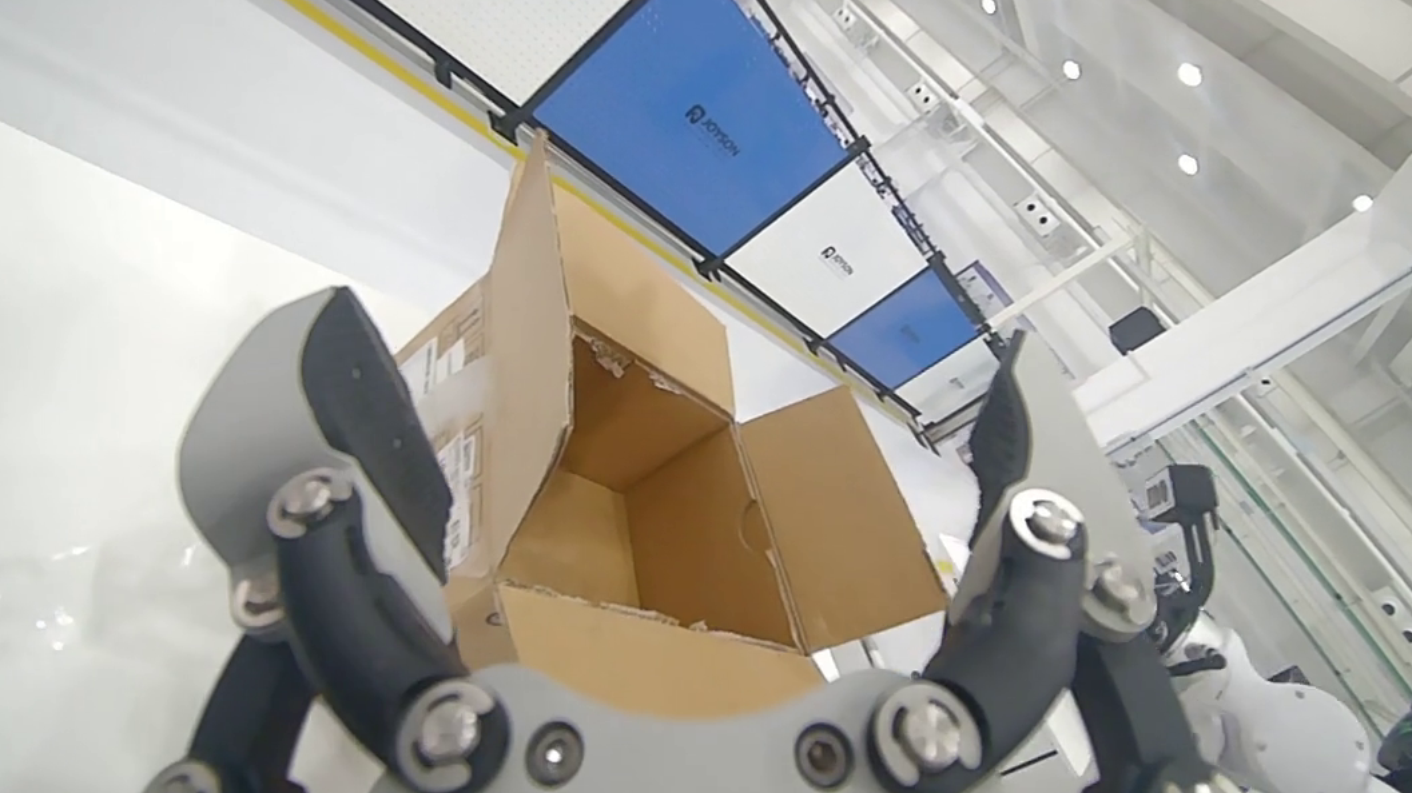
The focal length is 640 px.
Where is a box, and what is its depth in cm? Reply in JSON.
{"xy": [617, 518], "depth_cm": 65.4}
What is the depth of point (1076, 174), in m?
7.695
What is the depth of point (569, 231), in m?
0.536
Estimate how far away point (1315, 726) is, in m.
0.373
